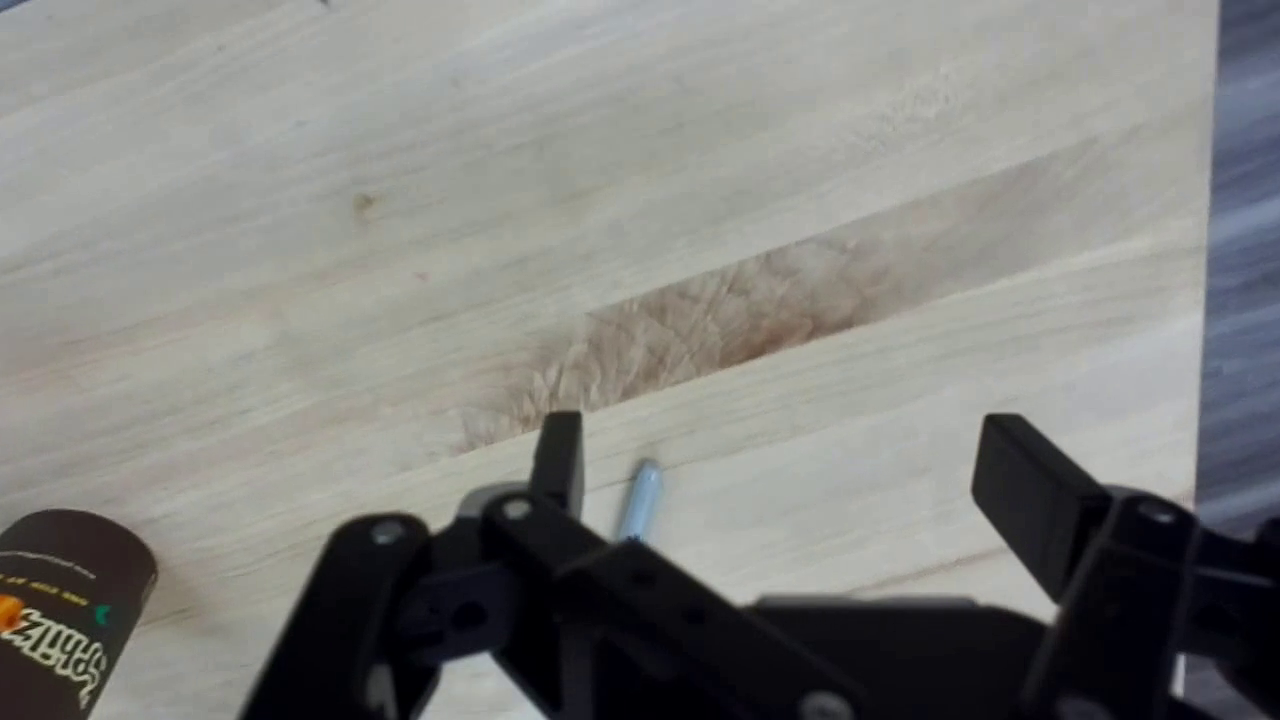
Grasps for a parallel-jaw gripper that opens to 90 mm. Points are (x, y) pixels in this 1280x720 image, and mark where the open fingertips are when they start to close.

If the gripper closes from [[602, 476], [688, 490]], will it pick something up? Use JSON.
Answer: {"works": true}

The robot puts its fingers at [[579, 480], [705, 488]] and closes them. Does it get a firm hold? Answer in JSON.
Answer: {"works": true}

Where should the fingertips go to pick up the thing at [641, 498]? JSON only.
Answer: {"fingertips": [[606, 483], [681, 495]]}

